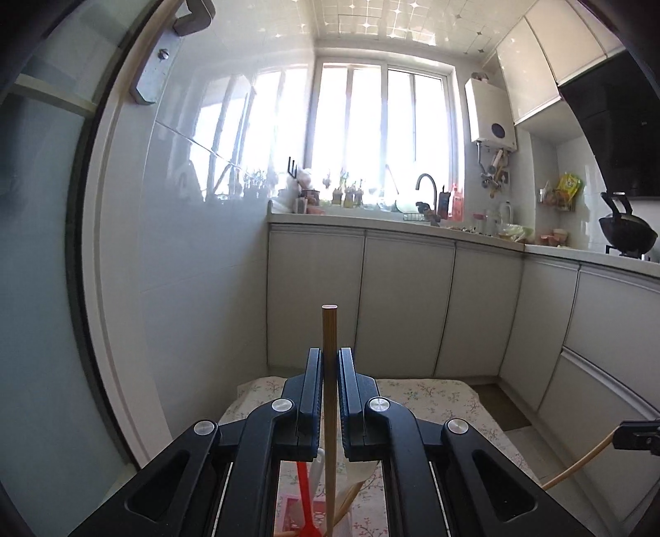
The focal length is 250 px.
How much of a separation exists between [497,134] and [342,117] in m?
1.099

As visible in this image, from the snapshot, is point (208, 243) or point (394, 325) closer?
point (208, 243)

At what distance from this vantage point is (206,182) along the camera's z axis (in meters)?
0.509

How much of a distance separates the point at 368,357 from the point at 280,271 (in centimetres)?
54.0

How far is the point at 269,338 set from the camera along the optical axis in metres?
1.125

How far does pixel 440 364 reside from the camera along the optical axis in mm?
1099

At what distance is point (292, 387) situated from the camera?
9.4 centimetres

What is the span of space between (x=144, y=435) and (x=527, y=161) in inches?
78.78

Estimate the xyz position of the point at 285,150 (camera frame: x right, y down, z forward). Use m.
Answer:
(-0.229, -0.690, 1.111)

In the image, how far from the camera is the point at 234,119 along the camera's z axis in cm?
55.9

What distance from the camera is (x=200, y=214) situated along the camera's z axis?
50.9 centimetres

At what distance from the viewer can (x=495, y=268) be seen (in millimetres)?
995

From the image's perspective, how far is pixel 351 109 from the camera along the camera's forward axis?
1513 mm

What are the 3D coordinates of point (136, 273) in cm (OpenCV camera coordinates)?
(-19.9, -1.7, 20.4)

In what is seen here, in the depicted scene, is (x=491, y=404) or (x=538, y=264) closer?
(x=538, y=264)

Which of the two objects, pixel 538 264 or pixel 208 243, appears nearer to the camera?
pixel 208 243

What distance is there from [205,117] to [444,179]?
5.336ft
